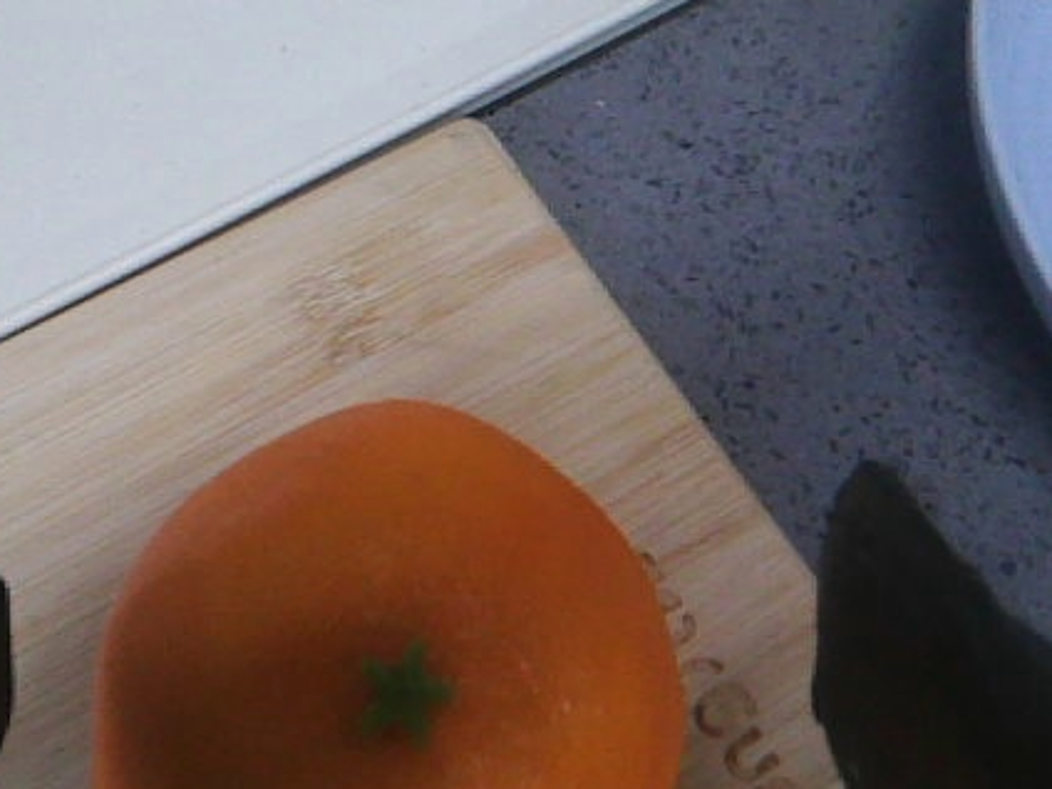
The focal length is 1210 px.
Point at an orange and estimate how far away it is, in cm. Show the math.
Location: (388, 700)
Edge pixels: (98, 697), (681, 697)
Apparent size = 681 - 98 = 583 px
Physical size ~ 7.0 cm
Depth = focal length * physical size / apparent size = 1210 * 7.0 / 583 = 14.5 cm
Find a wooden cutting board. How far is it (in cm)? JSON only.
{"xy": [410, 279], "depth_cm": 21.8}
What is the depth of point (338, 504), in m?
0.14
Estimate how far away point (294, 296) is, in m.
0.22
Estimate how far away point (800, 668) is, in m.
0.19
